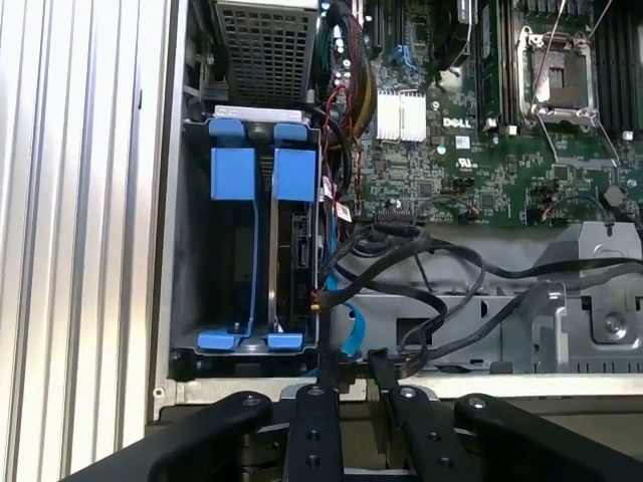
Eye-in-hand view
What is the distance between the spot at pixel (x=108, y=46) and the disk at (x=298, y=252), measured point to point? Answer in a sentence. Measured in 3D, the distance from the spot at pixel (x=108, y=46) to the disk at (x=298, y=252) is 29.6 centimeters.
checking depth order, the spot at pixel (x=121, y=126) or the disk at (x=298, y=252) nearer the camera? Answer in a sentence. In the comparison between the spot at pixel (x=121, y=126) and the disk at (x=298, y=252), the closer to the camera is the disk at (x=298, y=252).
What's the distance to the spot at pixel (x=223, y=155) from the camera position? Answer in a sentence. Seen from the camera, the spot at pixel (x=223, y=155) lies at a depth of 19.7 centimeters.
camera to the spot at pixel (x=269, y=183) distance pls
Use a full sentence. The distance between the camera and the spot at pixel (x=269, y=183) comes out to 21.9 centimeters.
